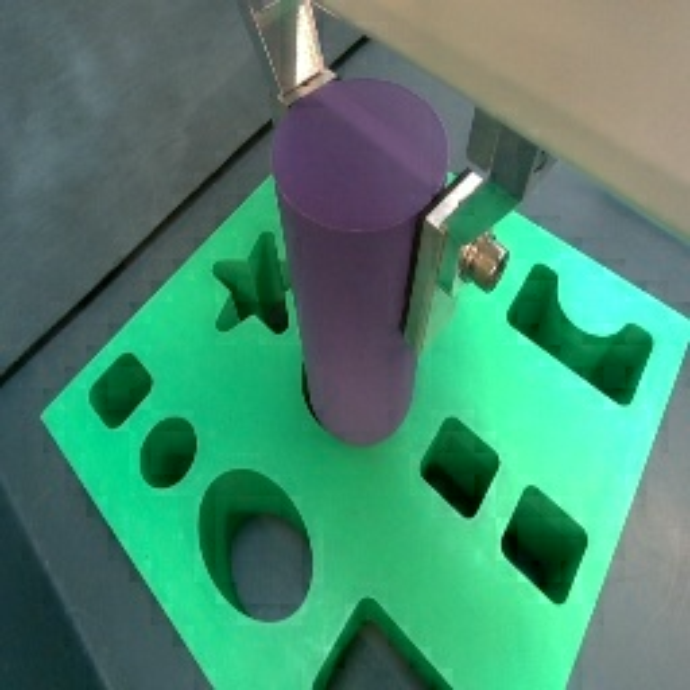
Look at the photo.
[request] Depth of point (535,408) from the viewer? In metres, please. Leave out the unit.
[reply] 0.192
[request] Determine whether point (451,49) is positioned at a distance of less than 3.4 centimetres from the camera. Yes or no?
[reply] No.
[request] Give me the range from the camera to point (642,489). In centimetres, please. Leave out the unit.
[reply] 22.2
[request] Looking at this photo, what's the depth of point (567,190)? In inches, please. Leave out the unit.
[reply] 12.5
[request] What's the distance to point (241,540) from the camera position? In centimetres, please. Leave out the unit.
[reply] 22.3
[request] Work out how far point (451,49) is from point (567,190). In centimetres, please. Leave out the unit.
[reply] 29.9
